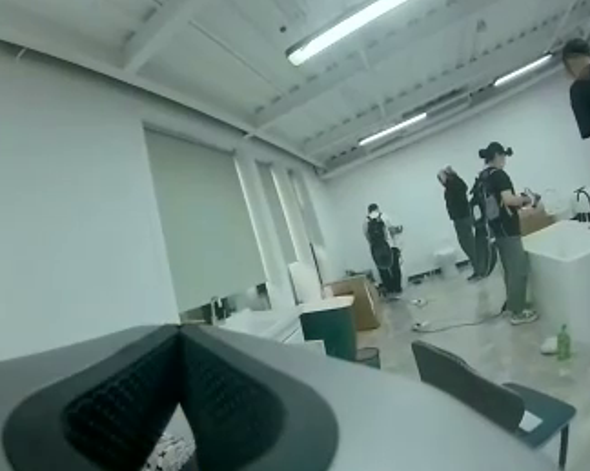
The point at (x=228, y=115) or the point at (x=206, y=82): which one is farther away from the camera?
The point at (x=228, y=115).

Between the point at (x=408, y=202) and the point at (x=361, y=313), which is at greater depth?
The point at (x=408, y=202).

Would you say the point at (x=232, y=306) is behind the point at (x=254, y=322), depth-wise, from the camera's view? Return a boolean.
True

what's the real distance the point at (x=332, y=242) to the point at (x=228, y=115)
Report lengths in m.
3.18 m.

